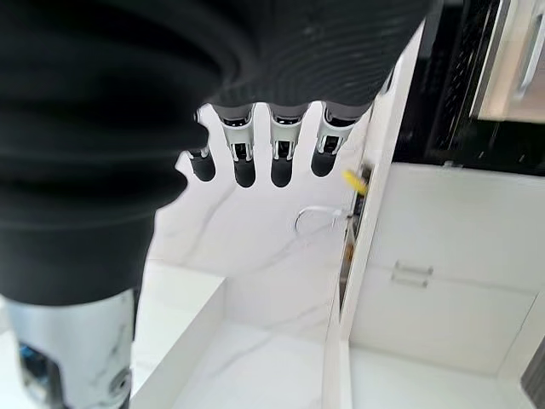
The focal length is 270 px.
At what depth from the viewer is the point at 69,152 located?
4.9cm

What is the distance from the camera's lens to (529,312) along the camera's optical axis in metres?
0.985

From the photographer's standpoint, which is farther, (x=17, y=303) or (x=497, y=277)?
(x=497, y=277)

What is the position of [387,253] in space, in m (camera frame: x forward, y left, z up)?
(1.064, -0.509, -0.137)

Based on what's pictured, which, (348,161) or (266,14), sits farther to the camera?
(348,161)

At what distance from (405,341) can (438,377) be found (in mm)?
173

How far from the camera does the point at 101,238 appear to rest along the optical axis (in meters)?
0.061

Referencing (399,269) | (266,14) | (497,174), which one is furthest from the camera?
(399,269)

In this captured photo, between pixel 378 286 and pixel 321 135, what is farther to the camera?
pixel 378 286

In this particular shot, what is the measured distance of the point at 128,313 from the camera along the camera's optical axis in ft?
0.256

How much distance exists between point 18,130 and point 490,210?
48.22 inches

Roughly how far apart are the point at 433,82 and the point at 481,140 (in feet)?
0.819

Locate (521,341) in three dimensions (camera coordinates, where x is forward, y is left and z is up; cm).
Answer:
(101.9, -101.2, -47.1)

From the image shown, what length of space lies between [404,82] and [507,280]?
2.657 ft

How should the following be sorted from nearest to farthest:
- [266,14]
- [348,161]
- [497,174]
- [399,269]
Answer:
[266,14] → [497,174] → [399,269] → [348,161]

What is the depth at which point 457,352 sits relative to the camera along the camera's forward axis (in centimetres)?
109.8

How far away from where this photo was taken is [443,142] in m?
0.914

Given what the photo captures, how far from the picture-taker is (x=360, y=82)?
85mm

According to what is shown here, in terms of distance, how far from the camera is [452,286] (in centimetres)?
103.3

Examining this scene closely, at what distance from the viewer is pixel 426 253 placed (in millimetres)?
1026

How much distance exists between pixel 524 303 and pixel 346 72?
1.363 m

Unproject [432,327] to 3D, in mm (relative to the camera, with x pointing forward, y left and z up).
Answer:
(1098, -706, -444)

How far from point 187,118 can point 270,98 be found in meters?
0.042
